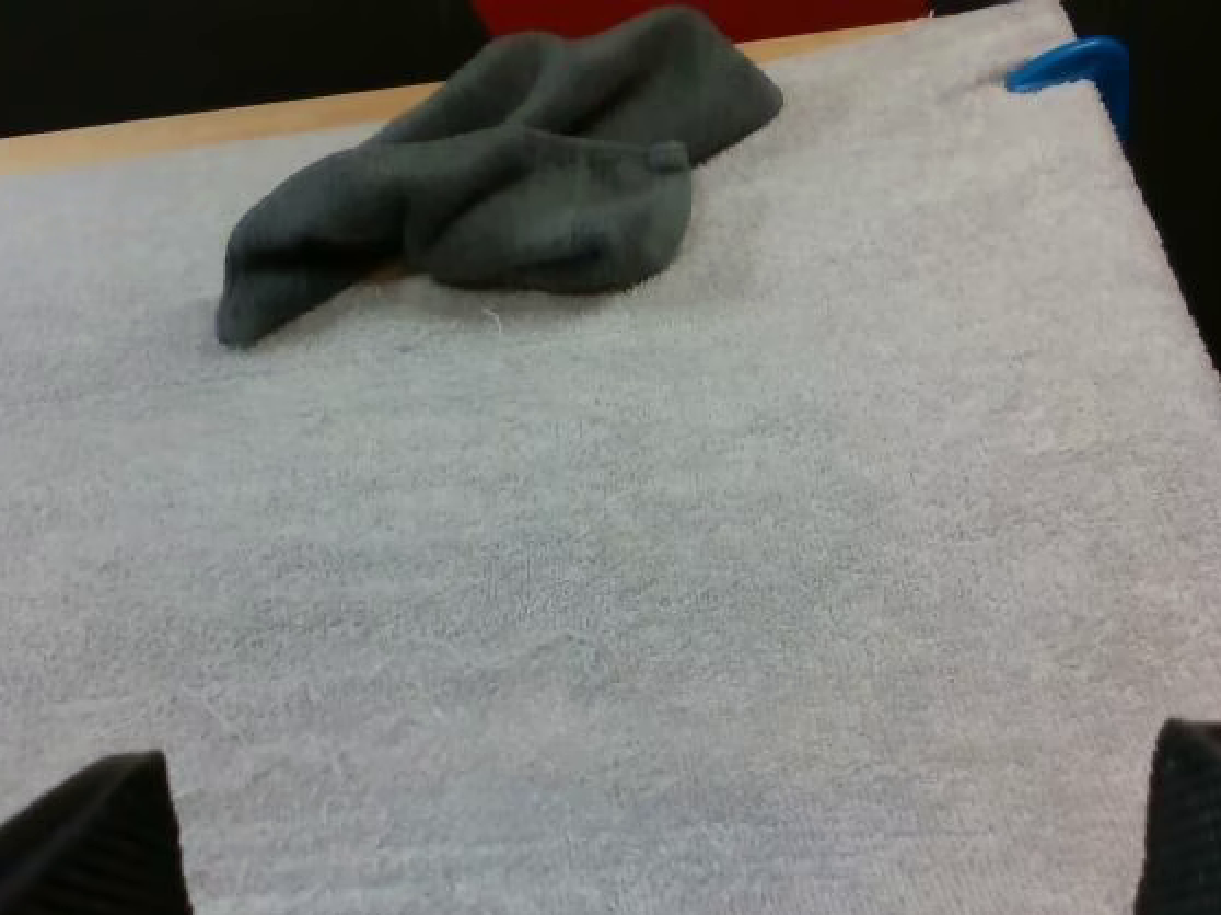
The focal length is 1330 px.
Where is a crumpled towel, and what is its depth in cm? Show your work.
Location: (515, 165)
Edge pixels: (243, 218), (759, 129)
Span in the image = sqrt((759 - 243)^2 + (218 - 129)^2) = 524 px
Real span ≈ 23.4 cm
Distance from the camera = focal length * real span / span in the image = 1330 * 23.4 / 524 = 59.4 cm
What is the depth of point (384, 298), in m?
0.565
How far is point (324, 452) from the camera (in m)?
0.502
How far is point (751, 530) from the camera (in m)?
0.437
